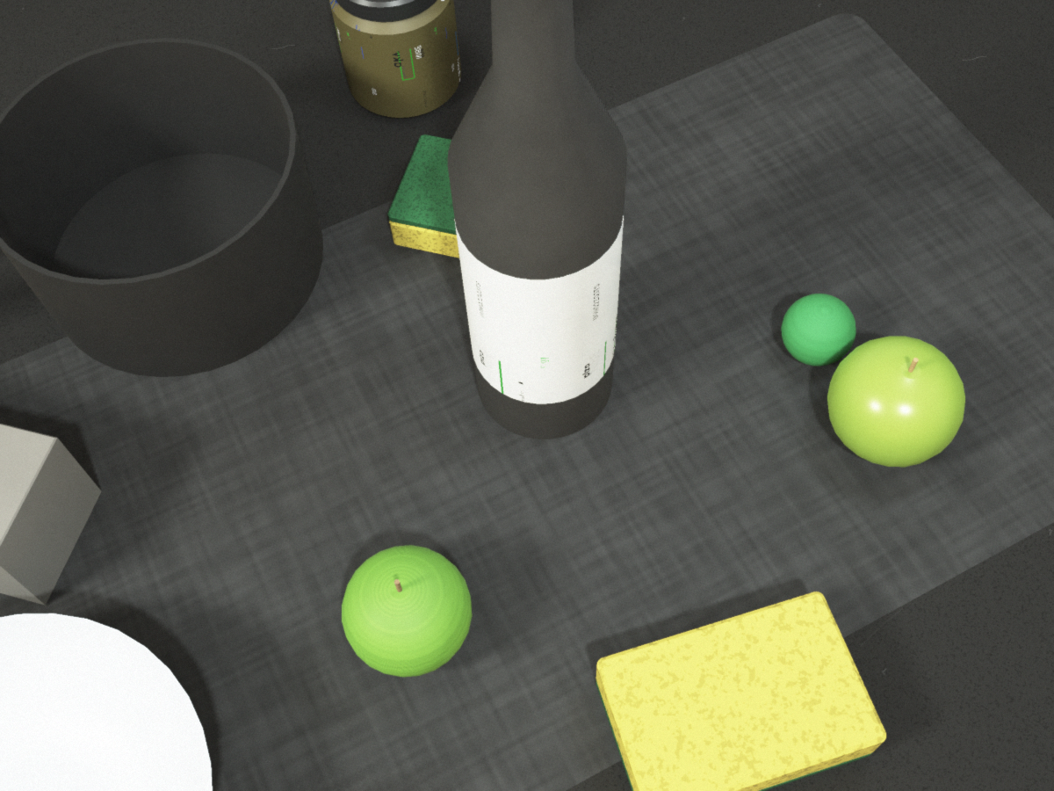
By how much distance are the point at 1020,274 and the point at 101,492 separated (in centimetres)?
53.3

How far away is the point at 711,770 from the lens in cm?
51.8

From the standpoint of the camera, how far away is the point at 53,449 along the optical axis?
57.3 cm

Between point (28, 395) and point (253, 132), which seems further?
point (253, 132)

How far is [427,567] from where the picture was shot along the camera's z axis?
1.792 feet

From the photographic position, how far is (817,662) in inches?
21.28

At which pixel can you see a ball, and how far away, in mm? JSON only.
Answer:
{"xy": [819, 330], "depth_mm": 624}

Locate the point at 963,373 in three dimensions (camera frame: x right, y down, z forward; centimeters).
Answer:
(24.2, -1.2, 65.0)

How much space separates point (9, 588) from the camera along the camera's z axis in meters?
0.587

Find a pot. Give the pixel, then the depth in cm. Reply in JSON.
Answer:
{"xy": [160, 200], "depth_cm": 72.3}

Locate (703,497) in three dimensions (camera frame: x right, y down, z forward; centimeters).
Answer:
(9.3, 5.4, 61.8)

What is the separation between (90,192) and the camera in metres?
0.723

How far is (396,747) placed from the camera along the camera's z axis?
1.832ft

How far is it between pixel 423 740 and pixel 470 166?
0.895ft

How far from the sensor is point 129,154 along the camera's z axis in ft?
2.378

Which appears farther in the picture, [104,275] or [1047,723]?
[104,275]

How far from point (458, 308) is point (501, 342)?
0.413ft

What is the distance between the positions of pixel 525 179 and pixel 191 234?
0.320 metres

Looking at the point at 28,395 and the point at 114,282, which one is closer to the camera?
the point at 114,282
